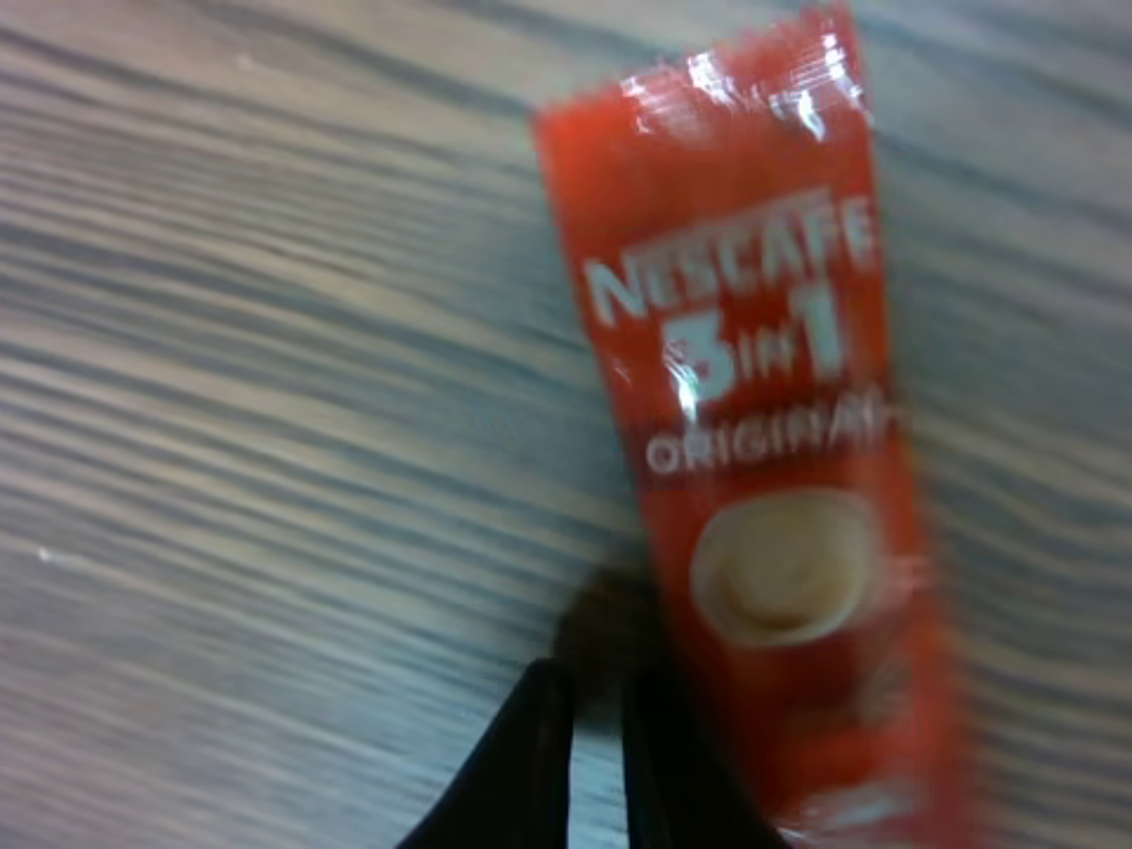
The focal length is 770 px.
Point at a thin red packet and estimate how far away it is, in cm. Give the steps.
Pixel: (708, 161)
Opposite edges: (636, 479), (900, 426)
Span in the image = √((900 - 636)² + (479 - 426)²) = 269 px
Real span ≈ 3.0 cm
Depth = focal length × real span / span in the image = 770 × 3.0 / 269 = 8.6 cm
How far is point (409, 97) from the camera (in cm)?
8.8
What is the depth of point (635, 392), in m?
0.087
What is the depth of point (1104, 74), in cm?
7.8
